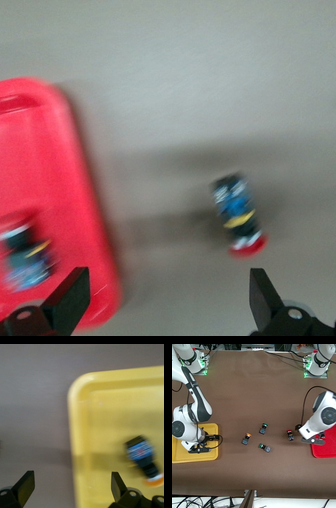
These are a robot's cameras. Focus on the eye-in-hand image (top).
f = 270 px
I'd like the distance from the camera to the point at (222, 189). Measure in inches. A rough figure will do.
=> 10 inches
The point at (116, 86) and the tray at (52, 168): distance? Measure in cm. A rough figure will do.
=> 11 centimeters
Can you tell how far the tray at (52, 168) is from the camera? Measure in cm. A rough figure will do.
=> 29 centimeters
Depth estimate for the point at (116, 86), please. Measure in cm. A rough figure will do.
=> 27 centimeters
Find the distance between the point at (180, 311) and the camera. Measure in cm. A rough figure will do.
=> 31 centimeters
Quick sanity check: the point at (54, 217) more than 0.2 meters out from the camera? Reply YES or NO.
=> YES
